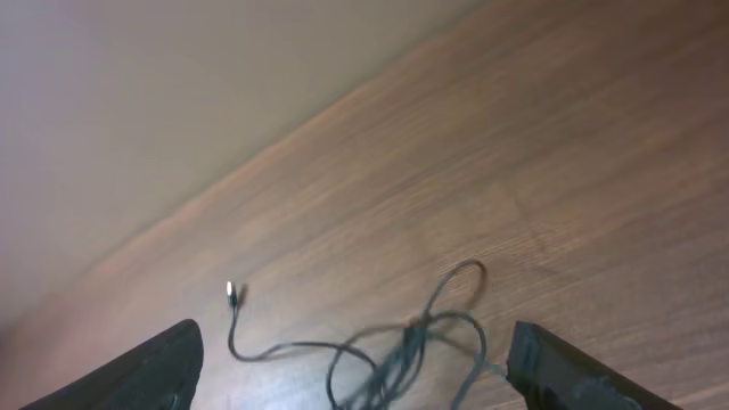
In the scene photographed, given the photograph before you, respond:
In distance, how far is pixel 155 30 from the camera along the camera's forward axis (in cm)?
47.3

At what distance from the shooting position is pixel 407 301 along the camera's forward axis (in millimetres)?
365

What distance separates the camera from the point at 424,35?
0.56 metres

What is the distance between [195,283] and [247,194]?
0.510ft

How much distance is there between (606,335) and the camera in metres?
0.27

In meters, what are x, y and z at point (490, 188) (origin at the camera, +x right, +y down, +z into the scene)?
(0.134, -0.017, 0.381)

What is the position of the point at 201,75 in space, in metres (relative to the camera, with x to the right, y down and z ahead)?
(-0.230, -0.186, 0.529)

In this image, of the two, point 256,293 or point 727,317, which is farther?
point 256,293

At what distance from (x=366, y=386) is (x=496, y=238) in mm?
185

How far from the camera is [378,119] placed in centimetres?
52.4

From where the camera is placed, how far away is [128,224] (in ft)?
2.26

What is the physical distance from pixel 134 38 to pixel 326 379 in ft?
1.57

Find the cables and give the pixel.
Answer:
(410, 334)

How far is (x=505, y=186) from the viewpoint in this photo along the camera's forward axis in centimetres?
37.4

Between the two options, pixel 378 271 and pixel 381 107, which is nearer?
pixel 378 271

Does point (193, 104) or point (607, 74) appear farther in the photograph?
point (193, 104)

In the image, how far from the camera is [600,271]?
0.964 ft

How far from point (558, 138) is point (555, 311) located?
175mm
